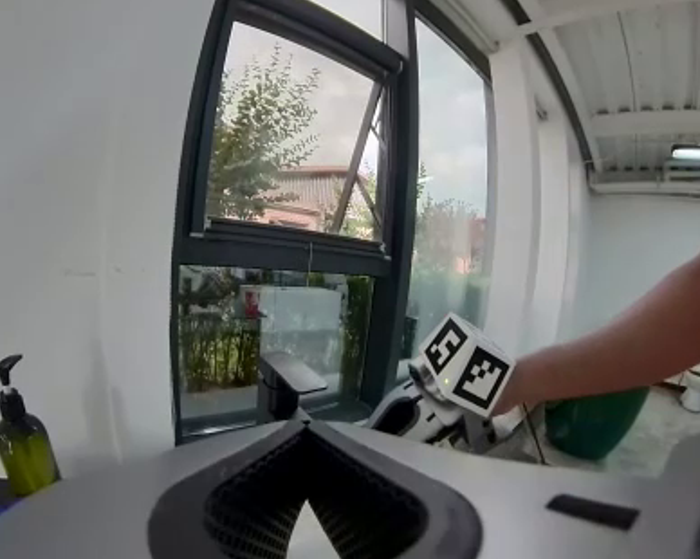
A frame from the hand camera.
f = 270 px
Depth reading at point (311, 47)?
31.7in
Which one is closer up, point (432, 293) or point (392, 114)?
point (392, 114)
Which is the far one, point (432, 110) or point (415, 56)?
point (432, 110)
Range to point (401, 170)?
38.9in
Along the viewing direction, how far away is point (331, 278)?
39.6in
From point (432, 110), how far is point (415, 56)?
14.9in
